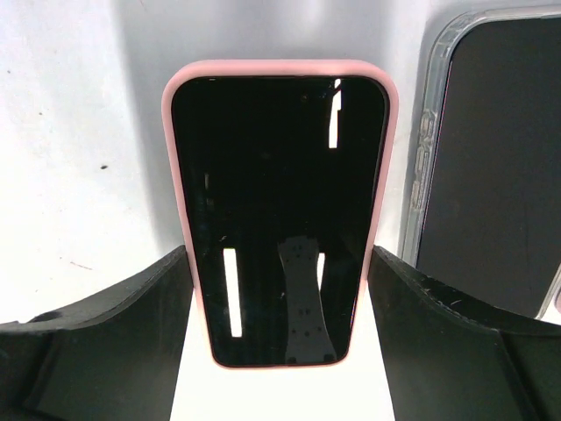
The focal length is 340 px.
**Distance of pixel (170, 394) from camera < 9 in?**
yes

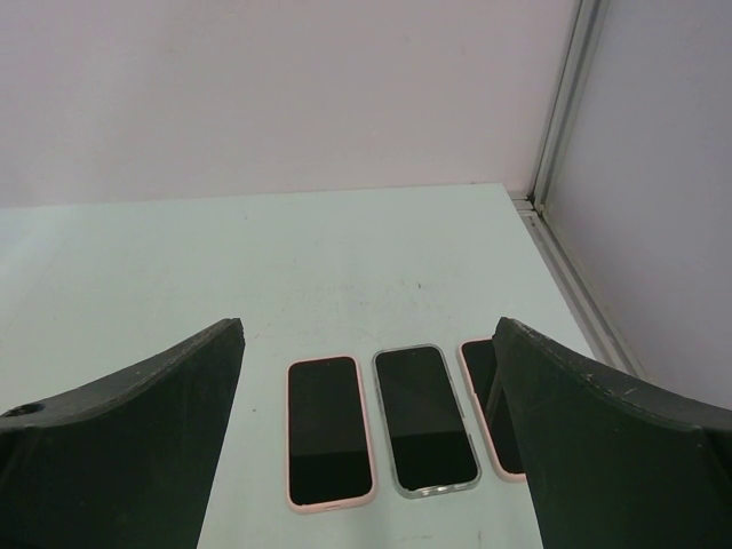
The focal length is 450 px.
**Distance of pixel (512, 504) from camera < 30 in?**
yes

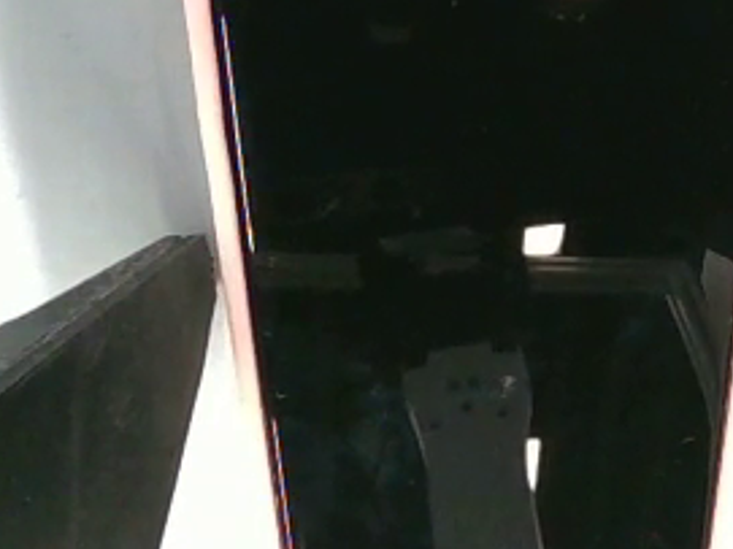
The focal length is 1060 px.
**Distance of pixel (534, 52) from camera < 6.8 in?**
yes

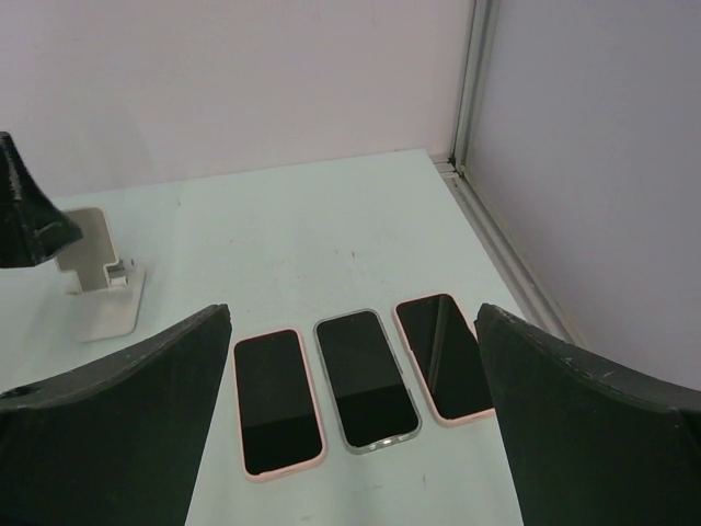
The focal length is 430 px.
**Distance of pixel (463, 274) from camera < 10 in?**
no

